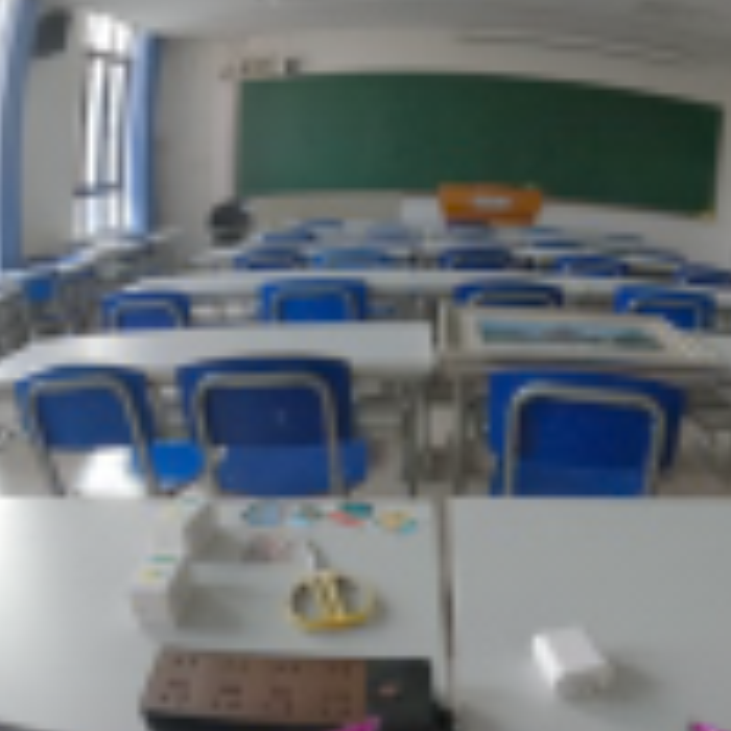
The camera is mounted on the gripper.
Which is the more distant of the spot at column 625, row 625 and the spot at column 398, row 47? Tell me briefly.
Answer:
The spot at column 398, row 47, I'd say.
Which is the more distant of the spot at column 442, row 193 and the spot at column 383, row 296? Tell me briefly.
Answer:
The spot at column 442, row 193, I'd say.
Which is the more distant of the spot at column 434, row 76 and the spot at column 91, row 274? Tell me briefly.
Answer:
The spot at column 434, row 76, I'd say.
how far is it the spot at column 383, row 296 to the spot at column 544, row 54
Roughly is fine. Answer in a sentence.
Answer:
The distance is about 5.8 meters.
